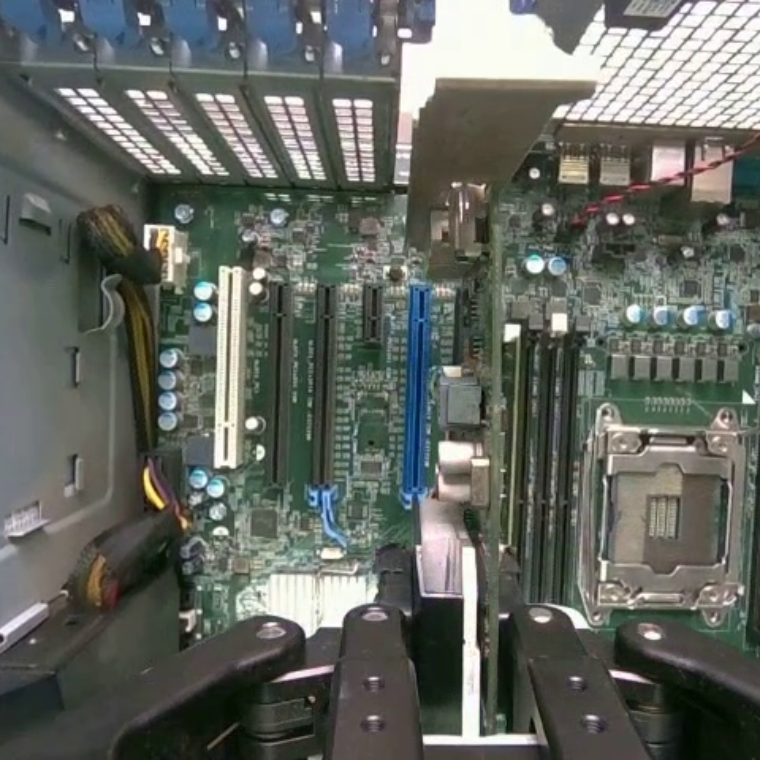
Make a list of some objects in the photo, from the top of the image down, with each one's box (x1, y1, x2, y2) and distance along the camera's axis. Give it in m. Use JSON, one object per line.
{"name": "black cable bundle", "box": [76, 206, 162, 451], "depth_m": 0.206}
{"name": "black cable bundle", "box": [65, 456, 190, 610], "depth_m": 0.210}

